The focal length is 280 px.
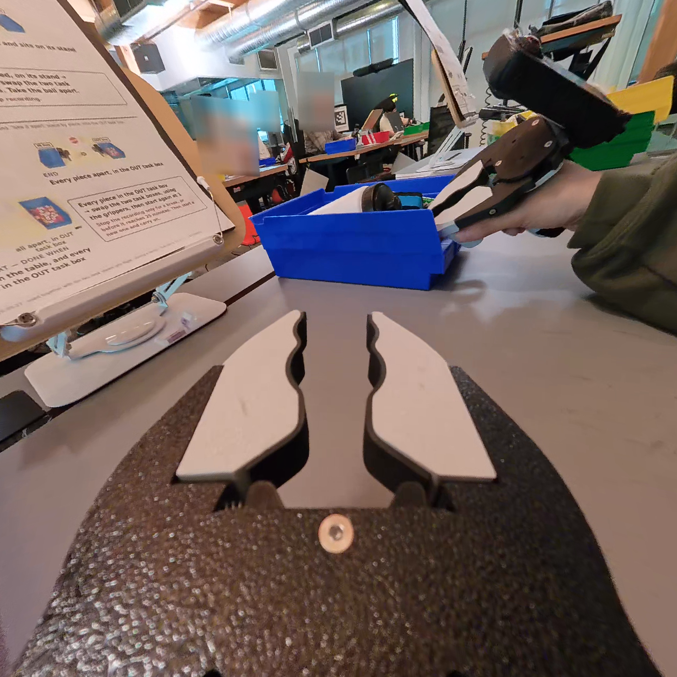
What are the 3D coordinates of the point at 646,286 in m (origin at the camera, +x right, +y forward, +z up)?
(0.243, 0.224, 0.041)

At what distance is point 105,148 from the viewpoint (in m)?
0.296

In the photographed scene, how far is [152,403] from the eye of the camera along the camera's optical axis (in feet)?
0.914

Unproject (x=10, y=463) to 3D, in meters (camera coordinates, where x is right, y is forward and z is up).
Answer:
(-0.282, 0.244, -0.107)

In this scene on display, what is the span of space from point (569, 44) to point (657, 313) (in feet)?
9.548

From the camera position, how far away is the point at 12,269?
224mm

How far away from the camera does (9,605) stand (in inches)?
6.22

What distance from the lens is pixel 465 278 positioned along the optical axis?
1.250 ft

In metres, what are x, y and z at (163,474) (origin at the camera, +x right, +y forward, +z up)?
(-0.038, 0.062, -0.030)

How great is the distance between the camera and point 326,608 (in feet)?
0.135

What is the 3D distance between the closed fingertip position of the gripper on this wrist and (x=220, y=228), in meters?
0.284

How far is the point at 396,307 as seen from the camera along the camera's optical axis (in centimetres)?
34.8

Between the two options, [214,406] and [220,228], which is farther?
[220,228]

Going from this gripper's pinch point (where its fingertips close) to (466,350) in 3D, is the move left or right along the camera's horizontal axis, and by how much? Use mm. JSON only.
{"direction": "right", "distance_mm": 120}

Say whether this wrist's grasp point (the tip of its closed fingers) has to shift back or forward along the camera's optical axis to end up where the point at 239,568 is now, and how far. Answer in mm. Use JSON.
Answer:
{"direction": "back", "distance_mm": 98}

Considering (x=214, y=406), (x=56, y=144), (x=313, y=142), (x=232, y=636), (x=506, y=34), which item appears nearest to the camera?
(x=232, y=636)

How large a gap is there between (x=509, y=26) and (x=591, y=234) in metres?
7.701

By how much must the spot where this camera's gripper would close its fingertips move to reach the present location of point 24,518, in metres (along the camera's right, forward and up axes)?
(-0.221, 0.057, -0.138)

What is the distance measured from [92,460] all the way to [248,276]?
1.179 ft

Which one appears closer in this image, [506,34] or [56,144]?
[506,34]

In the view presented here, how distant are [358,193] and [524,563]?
0.378m

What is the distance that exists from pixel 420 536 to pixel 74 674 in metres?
0.050

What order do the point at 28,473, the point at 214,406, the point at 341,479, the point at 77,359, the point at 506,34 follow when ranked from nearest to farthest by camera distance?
the point at 214,406 < the point at 341,479 < the point at 506,34 < the point at 28,473 < the point at 77,359

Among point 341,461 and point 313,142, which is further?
point 313,142

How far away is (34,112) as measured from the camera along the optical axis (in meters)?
0.263

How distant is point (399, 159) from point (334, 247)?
4.208 metres

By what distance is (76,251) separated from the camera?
25.5 centimetres
